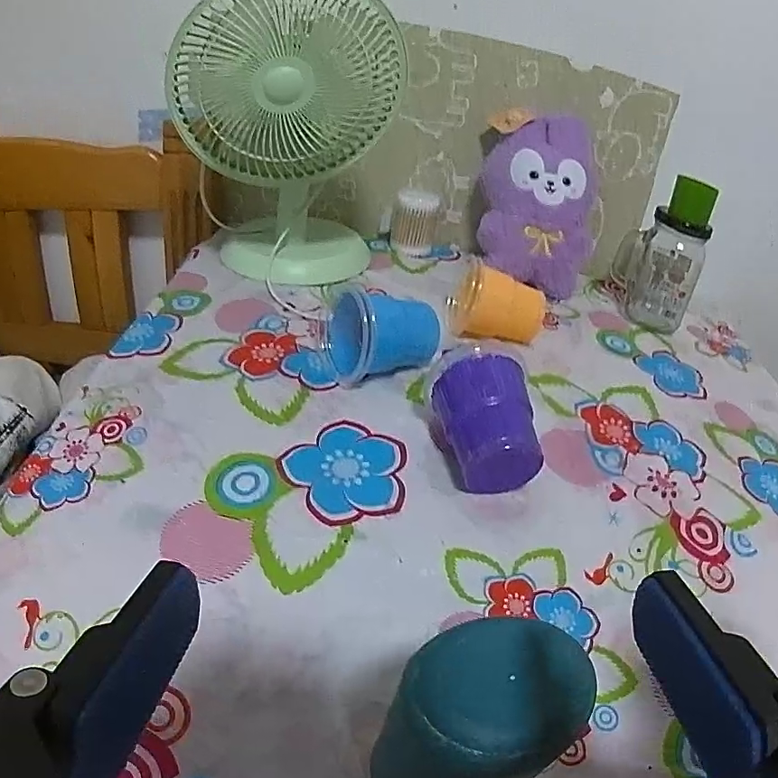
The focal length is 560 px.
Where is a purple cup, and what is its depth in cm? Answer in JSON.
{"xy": [486, 425], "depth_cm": 34.8}
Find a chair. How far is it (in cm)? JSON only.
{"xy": [37, 233], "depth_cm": 67.6}
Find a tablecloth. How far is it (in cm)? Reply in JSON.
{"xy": [317, 595], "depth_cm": 28.8}
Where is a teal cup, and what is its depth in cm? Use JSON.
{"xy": [484, 721], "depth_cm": 14.0}
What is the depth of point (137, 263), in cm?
72.2
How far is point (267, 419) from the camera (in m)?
0.40
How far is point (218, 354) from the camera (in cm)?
45.2
